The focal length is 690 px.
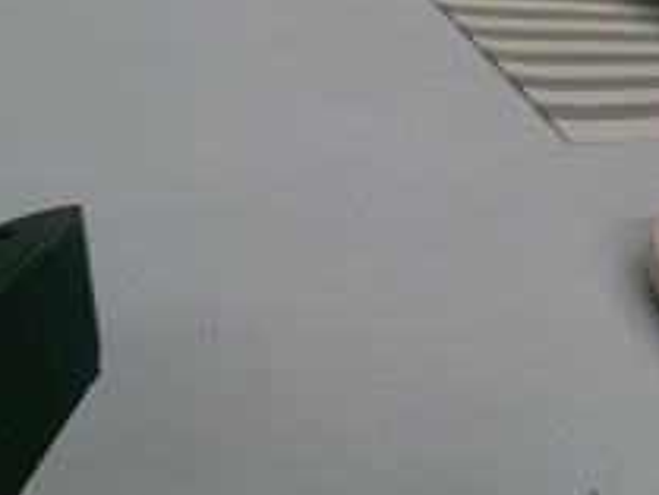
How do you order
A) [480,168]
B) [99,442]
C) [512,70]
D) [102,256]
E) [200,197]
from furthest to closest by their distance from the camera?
[512,70] → [480,168] → [200,197] → [102,256] → [99,442]

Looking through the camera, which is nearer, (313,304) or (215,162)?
(313,304)

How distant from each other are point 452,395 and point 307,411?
0.036 metres

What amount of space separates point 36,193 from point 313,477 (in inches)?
4.40

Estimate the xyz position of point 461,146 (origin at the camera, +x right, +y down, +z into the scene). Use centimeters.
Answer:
(4.9, -3.7, 24.8)

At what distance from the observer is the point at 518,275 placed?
20.3cm

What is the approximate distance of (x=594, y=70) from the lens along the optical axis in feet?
1.037

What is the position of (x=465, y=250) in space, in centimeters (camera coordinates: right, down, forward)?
(4.1, 0.1, 20.7)

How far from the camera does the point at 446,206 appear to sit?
0.220 m

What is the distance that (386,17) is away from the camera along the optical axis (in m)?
0.315

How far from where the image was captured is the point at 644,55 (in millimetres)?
343

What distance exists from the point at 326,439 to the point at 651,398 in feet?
0.289

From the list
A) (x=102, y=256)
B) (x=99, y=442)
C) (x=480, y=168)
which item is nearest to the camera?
(x=99, y=442)

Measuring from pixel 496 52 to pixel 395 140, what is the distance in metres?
0.101

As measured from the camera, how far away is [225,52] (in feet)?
0.873

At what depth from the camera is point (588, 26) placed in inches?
13.92

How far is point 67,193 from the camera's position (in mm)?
196

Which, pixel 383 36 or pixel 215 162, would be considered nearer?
pixel 215 162

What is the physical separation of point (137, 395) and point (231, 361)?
2.3 centimetres

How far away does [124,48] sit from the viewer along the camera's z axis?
25.4cm

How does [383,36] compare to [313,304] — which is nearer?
[313,304]

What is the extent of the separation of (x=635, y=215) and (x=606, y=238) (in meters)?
0.021

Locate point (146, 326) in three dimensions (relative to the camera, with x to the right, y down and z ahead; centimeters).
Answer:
(-4.4, 1.9, 16.8)
